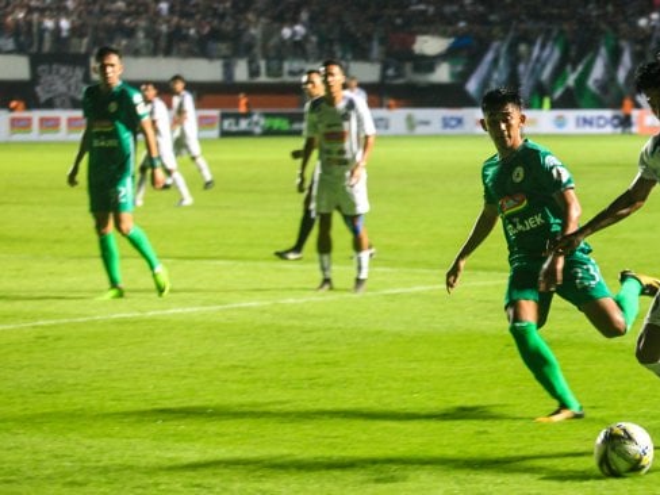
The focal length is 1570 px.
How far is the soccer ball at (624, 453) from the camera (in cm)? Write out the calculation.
Edges: (594, 449), (654, 449)
True span: about 28.2 cm
Span in pixels = 654 - 594 = 60 px
Distance from the camera = focal length * true span / span in pixels = 1570 * 28.2 / 60 = 737.9 cm
